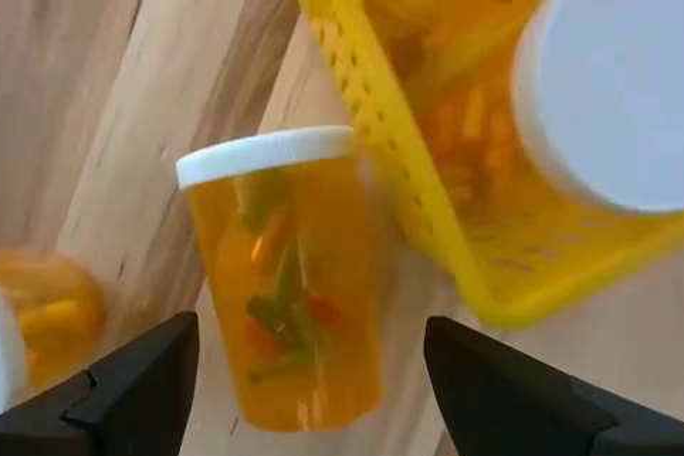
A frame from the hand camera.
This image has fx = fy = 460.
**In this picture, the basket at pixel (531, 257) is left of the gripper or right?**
Right.

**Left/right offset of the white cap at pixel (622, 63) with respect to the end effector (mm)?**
48 mm to the right.

